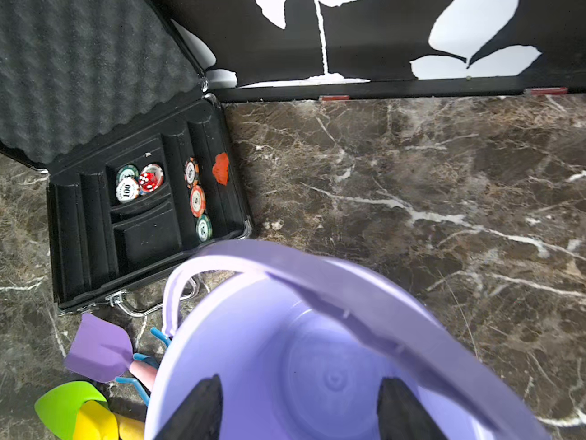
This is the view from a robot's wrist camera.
the purple bucket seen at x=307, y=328 left or right of hand: Right.
the purple spade seen at x=99, y=358 left or right of hand: Left.
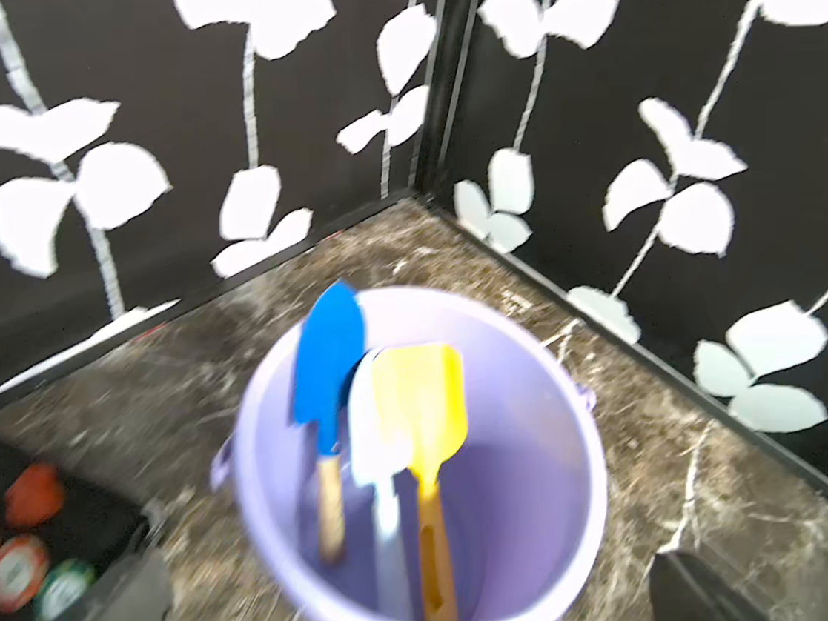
the lilac bucket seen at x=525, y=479 left or right of hand: Right.
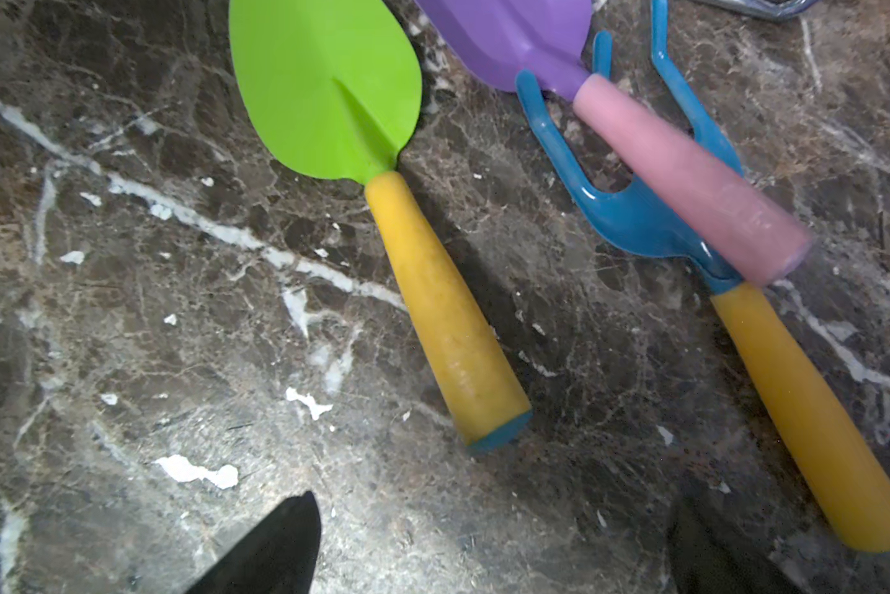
the yellow handle seen at x=872, y=521 left or right of hand: Right.
